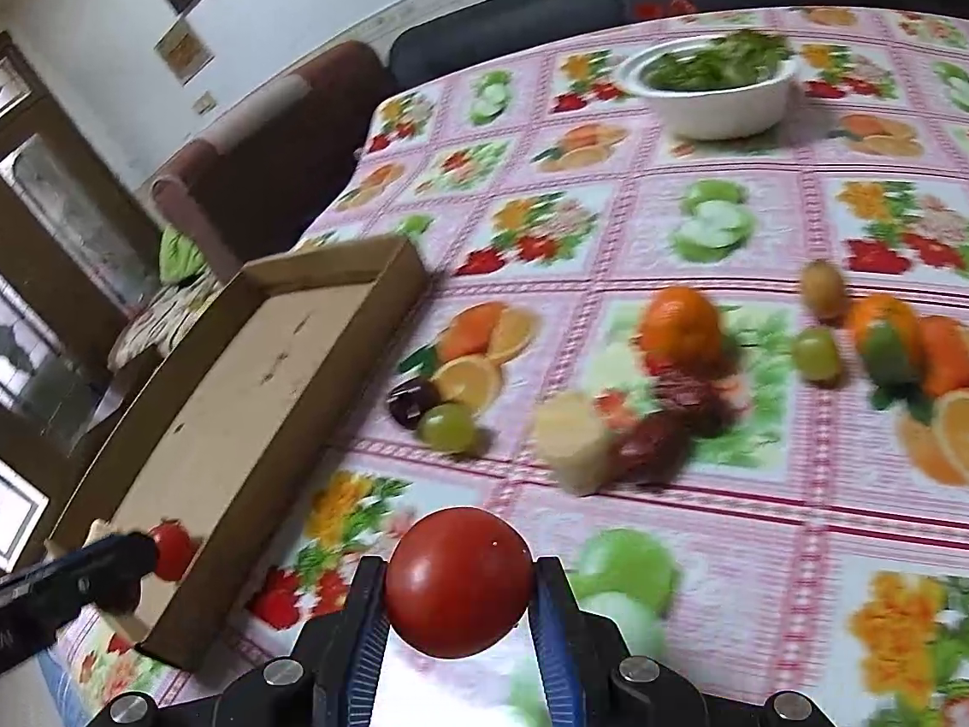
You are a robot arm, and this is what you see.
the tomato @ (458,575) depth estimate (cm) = 10
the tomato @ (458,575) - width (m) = 0.03
